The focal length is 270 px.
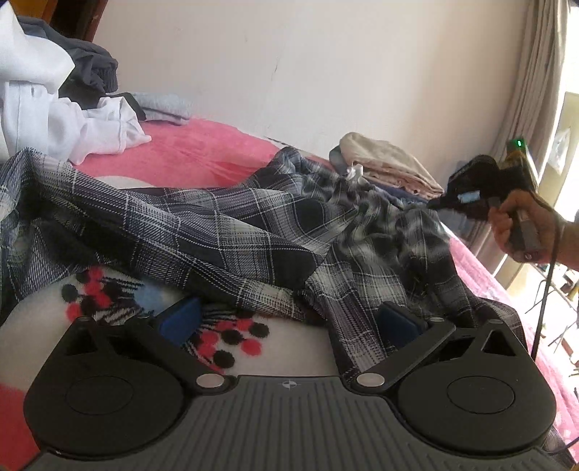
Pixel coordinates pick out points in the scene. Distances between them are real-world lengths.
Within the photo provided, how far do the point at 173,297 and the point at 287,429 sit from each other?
10.5 centimetres

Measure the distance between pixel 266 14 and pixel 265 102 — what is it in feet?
1.680

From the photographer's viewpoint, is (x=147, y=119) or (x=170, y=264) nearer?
(x=170, y=264)

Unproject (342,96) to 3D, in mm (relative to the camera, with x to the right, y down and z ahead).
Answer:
(280, -776, 1290)

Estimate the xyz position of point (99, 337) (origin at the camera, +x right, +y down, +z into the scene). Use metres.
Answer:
(-0.067, 0.034, 0.073)

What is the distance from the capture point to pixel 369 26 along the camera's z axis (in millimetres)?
1083

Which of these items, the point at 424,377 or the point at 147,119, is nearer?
the point at 424,377

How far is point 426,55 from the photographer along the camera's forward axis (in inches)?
45.52

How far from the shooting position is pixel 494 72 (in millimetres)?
1153

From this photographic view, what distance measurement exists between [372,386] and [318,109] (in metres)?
1.469

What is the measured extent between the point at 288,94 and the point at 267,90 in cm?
11.3

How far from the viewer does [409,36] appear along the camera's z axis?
3.617 ft

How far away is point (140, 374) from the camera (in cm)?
6.2

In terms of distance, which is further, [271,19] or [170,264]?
[271,19]

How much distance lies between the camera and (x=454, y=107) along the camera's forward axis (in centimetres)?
130.2

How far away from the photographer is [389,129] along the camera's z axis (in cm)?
139.1

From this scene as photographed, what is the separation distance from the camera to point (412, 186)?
1.676 feet

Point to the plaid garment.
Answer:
[224, 232]
